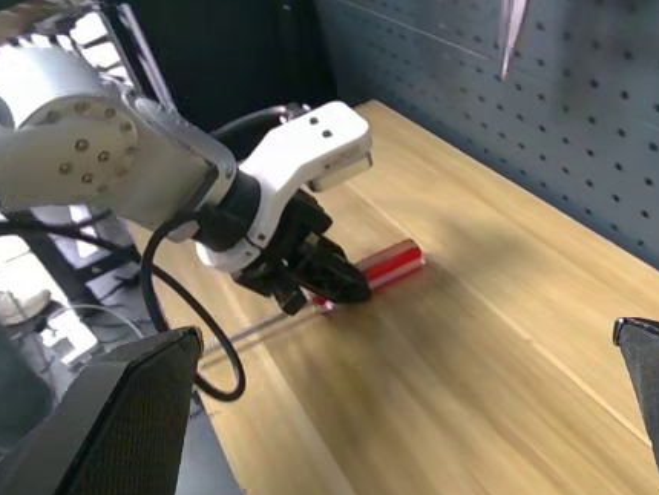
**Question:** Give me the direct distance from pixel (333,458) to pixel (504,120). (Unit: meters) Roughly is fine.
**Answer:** Approx. 0.29 m

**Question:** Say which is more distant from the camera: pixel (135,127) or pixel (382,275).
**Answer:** Pixel (382,275)

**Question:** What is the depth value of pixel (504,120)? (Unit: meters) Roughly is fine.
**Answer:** Approx. 0.47 m

